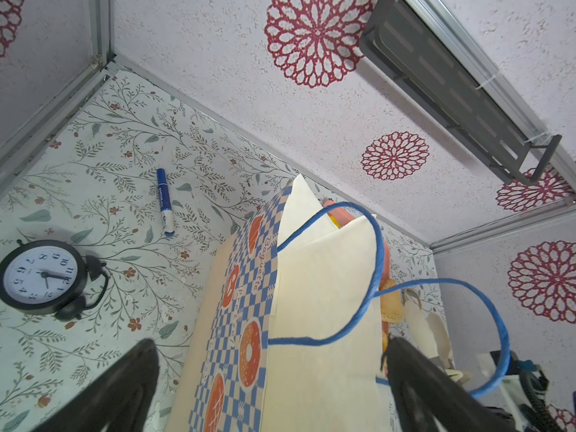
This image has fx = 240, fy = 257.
The arm's lateral step to align the jaws with the black alarm clock is 30.4 cm to the left.
Measured along the approach axis, the fingertips are short of the black alarm clock by 18.8 cm.
The lateral offset of the blue marker from the gripper fingertips is 19.9 cm to the left.
To be level with the blue marker, the gripper must still advance 35.0 cm.
